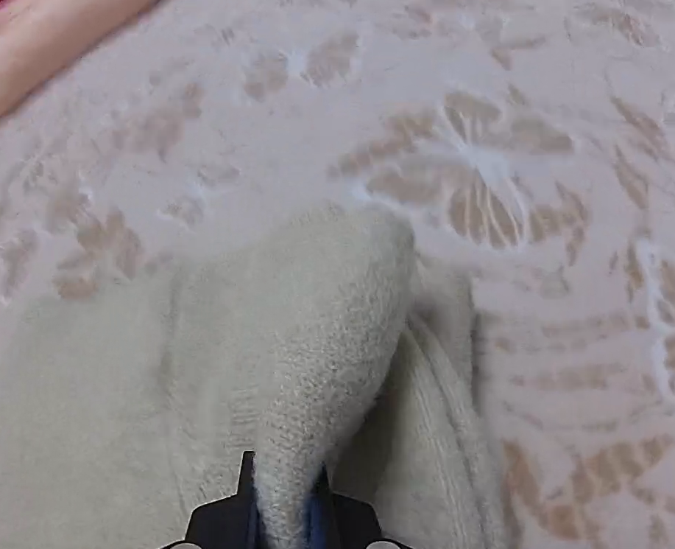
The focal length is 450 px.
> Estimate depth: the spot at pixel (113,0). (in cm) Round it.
approximately 68 cm
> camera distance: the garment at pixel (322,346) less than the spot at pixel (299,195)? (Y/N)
Y
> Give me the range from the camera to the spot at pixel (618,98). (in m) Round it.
approximately 0.26 m
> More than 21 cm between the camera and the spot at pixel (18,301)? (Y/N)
Y
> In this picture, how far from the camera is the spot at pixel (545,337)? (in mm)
approximately 185 mm
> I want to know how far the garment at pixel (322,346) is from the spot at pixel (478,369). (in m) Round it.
approximately 0.09 m
